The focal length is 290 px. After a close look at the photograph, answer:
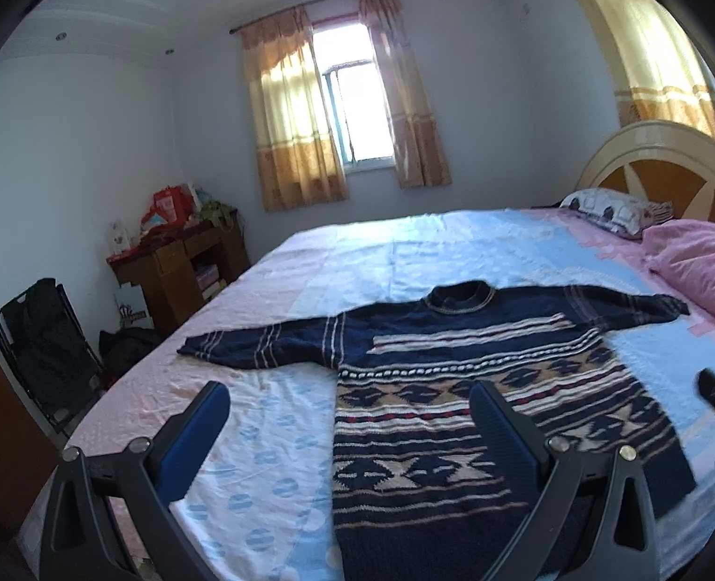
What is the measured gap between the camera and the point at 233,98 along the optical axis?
2.002 meters

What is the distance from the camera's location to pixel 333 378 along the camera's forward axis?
1.406 feet

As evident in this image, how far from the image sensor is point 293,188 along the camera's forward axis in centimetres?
220.6

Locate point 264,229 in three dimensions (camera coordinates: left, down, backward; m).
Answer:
(0.821, -0.549, -2.414)

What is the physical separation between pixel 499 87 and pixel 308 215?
199.2 centimetres

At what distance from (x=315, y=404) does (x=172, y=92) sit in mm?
3319

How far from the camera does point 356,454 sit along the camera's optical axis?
28.1 centimetres

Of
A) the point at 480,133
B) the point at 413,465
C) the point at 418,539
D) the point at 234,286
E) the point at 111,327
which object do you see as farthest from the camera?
the point at 480,133

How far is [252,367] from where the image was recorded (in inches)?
18.78

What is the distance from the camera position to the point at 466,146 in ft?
6.366

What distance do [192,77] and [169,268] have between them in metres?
2.107

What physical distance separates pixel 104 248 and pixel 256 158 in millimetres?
1459

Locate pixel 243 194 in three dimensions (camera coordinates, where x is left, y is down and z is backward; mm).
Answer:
(1007, -871, -2320)

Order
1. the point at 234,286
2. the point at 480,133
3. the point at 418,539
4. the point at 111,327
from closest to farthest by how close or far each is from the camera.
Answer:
the point at 418,539
the point at 234,286
the point at 111,327
the point at 480,133

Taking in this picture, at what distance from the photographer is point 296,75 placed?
6.014ft

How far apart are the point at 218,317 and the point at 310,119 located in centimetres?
193.5

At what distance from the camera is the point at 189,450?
2.75 inches

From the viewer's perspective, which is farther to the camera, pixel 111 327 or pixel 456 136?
pixel 456 136

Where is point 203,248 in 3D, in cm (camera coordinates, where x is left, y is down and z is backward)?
(115.8, -32.3, -192.9)

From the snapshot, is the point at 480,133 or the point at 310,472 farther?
the point at 480,133

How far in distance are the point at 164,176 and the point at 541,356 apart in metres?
2.887

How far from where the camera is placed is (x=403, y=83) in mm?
1745

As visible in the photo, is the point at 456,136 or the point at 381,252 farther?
the point at 456,136
